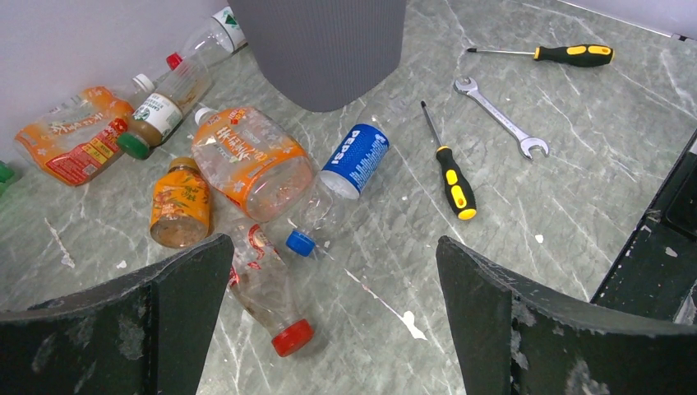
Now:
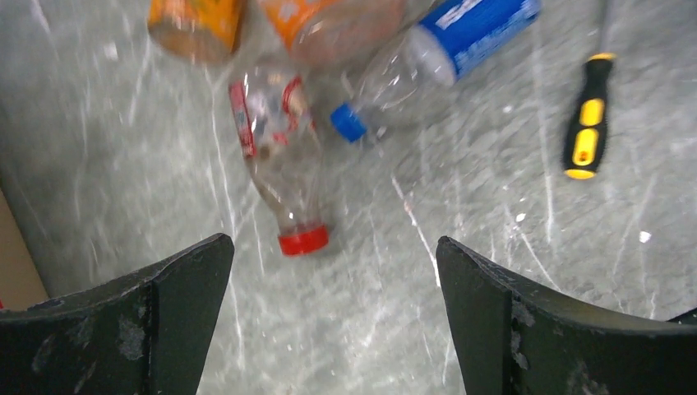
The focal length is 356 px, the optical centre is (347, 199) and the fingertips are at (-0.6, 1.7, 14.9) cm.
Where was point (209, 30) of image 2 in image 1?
[191, 215]
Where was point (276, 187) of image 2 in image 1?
[260, 300]
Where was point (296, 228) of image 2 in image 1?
[282, 326]
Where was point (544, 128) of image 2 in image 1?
[434, 199]
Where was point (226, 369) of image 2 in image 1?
out of view
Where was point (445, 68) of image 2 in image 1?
[348, 186]
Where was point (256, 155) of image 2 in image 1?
[240, 281]
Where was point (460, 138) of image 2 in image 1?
[382, 227]
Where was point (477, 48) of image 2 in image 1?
[361, 167]
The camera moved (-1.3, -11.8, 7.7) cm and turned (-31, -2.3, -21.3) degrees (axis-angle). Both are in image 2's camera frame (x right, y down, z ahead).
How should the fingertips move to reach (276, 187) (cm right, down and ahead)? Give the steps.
Same point in image 1: (260, 300)
Lens distortion: small
Corrected for the turn = (260, 300) rotated by (31, 2.3, 21.3) degrees = (279, 70)
Parallax in y = 70 − 187 = -117 px
Pixels from centre = 70 − 199 = -129 px
Depth = (focal length × move down − pixels from centre × move ahead) / parallax = (356 × (-11.8) − (-129) × 7.7) / (-117) = (-4200.8 − (-993.3)) / (-117) = -3207.5 / (-117) = 27.4 cm
Right of the camera = (x − centre x) × depth / focal length = (276 − 347) × 27.4 / 356 = -5.5 cm
Down from the camera = (y − centre y) × depth / focal length = (187 − 199) × 27.4 / 356 = -0.9 cm
From the fingertips = (right, down, depth) − fingertips = (-5.5, -0.9, 27.4) − (-0.6, 1.7, 14.9) = (-4.9, -2.6, 12.5) cm
Between the fingers? no
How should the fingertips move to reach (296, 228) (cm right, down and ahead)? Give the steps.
Same point in image 1: (282, 326)
Lens distortion: small
Corrected for the turn = (282, 326) rotated by (31, 2.3, 21.3) degrees = (293, 103)
Parallax in y = 103 − 228 = -125 px
Pixels from centre = 103 − 199 = -96 px
Depth = (focal length × move down − pixels from centre × move ahead) / parallax = (356 × (-11.8) − (-96) × 7.7) / (-125) = (-4200.8 − (-739.2)) / (-125) = -3461.6 / (-125) = 27.7 cm
Right of the camera = (x − centre x) × depth / focal length = (296 − 347) × 27.7 / 356 = -4.0 cm
Down from the camera = (y − centre y) × depth / focal length = (228 − 199) × 27.7 / 356 = 2.3 cm
From the fingertips = (right, down, depth) − fingertips = (-4.0, 2.3, 27.7) − (-0.6, 1.7, 14.9) = (-3.4, 0.6, 12.8) cm
Between the fingers? no
